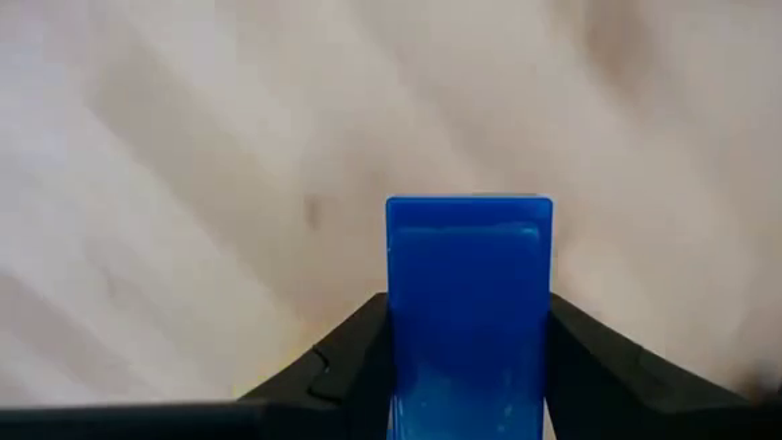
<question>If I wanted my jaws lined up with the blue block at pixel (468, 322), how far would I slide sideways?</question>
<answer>Approximately 2 millimetres to the left.</answer>
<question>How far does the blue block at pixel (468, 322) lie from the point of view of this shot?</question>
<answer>91 millimetres from the camera.</answer>
